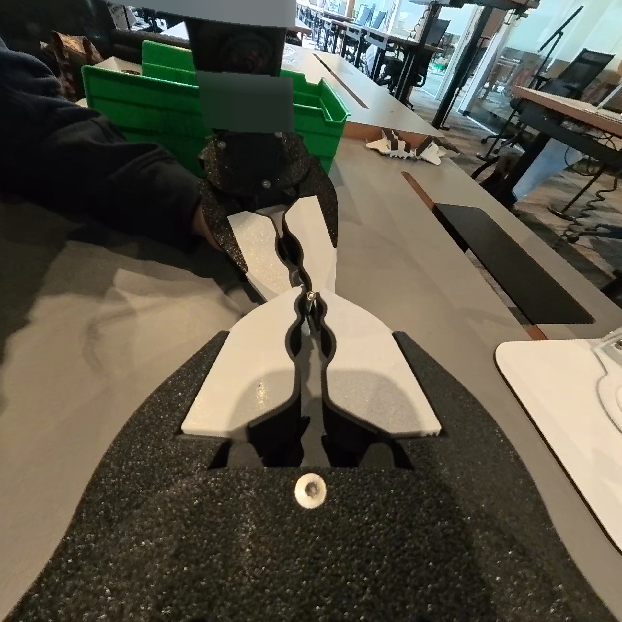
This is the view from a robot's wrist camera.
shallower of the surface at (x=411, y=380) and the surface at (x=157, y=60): surface at (x=411, y=380)
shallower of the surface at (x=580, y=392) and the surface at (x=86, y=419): surface at (x=86, y=419)
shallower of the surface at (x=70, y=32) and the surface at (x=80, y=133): surface at (x=80, y=133)
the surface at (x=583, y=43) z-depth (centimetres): 310
